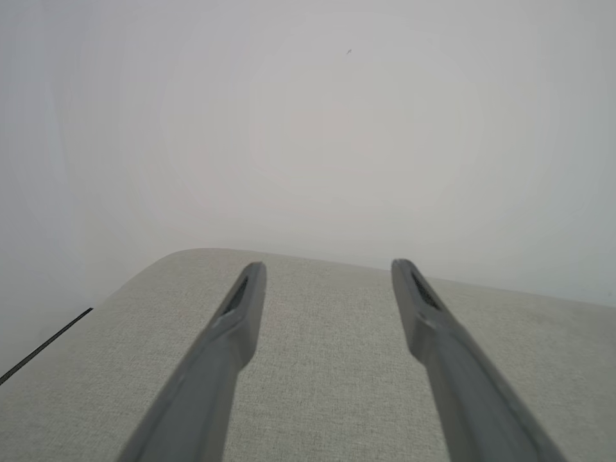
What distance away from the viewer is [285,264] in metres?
0.516

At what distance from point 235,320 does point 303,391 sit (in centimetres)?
22.7

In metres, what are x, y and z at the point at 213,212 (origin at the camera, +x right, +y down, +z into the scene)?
(-0.204, -0.039, 0.706)

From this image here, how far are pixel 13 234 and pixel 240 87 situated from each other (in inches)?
21.72

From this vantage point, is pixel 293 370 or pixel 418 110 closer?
pixel 293 370

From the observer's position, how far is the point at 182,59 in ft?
1.982

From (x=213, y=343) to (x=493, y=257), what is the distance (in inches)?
28.64

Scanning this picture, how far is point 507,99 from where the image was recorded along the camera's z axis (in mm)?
554

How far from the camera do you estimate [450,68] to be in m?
0.551

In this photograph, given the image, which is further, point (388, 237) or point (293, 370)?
point (388, 237)

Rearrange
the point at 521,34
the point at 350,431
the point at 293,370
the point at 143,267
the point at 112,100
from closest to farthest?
the point at 350,431, the point at 293,370, the point at 521,34, the point at 112,100, the point at 143,267

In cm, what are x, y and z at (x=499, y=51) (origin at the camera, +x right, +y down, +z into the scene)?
(33.8, -31.8, 53.0)

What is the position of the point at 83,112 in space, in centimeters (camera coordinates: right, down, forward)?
(-45.3, -24.0, 66.4)

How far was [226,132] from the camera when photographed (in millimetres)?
643

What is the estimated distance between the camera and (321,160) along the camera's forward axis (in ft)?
2.092

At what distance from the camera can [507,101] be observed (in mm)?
556

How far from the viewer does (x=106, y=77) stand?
0.632m

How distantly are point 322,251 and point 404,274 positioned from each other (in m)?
0.610

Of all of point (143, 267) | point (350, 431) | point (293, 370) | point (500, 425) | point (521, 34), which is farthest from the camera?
point (143, 267)

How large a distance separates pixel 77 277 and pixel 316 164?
2.171 ft

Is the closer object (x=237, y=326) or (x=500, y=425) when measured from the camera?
(x=500, y=425)

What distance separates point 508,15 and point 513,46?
0.050m

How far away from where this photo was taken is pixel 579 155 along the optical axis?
1.860ft
